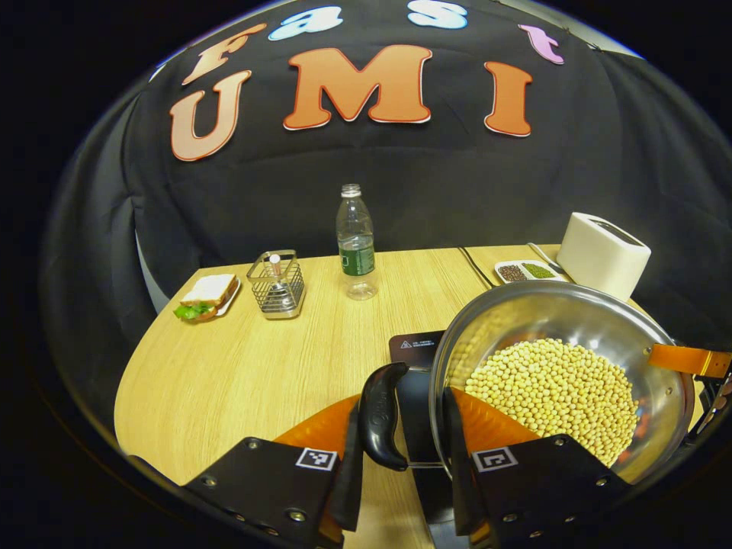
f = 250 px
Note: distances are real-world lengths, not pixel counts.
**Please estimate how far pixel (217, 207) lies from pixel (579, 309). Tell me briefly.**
Just about 891 mm.

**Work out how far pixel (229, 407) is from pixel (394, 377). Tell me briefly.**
Looks like 275 mm.

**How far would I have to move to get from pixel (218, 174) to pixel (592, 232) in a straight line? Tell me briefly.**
957 mm or so.

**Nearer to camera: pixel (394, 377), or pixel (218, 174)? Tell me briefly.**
I'd say pixel (394, 377).

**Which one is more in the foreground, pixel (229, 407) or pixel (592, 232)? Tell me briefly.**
The closer one is pixel (229, 407).

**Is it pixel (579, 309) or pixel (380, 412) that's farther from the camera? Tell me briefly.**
It's pixel (579, 309).

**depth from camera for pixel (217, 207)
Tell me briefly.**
It's about 645 mm away.

